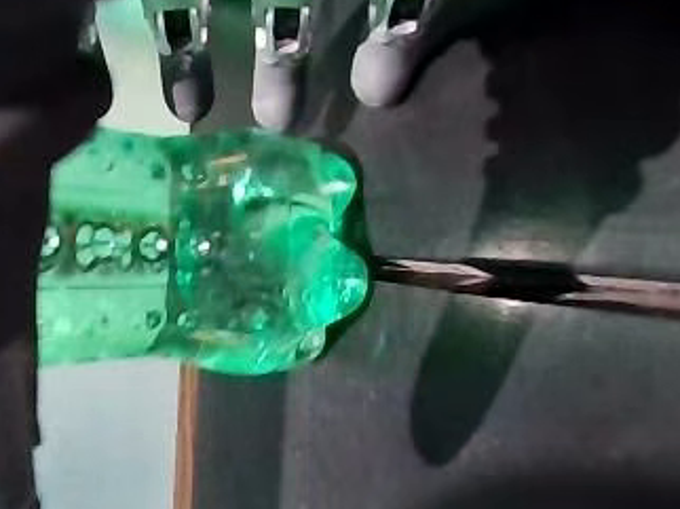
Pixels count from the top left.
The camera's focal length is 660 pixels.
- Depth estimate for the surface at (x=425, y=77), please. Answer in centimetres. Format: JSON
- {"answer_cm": 15.2}
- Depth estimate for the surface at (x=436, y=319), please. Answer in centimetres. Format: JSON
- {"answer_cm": 14.5}
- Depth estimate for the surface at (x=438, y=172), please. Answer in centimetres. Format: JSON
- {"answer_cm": 14.6}
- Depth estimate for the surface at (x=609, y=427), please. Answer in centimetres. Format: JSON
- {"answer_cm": 10.6}
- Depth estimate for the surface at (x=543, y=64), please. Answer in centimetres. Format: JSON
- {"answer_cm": 12.0}
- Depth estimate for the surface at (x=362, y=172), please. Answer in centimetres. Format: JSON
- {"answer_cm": 17.4}
